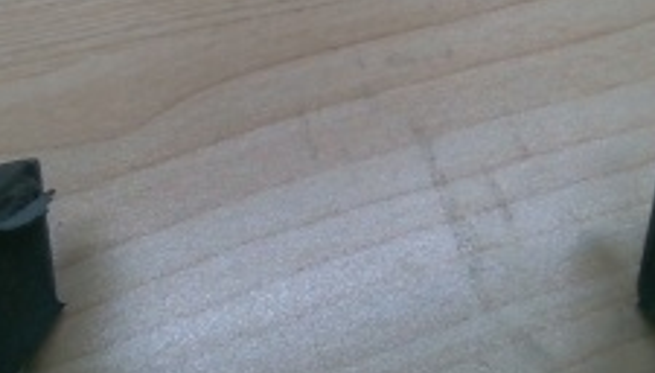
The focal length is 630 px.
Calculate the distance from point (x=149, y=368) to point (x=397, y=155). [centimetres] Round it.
5 centimetres
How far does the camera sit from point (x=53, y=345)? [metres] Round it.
0.09 metres
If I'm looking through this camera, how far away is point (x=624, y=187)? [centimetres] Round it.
11 centimetres
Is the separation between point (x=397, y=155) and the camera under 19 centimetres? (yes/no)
yes
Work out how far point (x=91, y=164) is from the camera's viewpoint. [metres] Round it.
0.11 metres
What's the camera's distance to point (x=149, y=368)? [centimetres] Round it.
9 centimetres
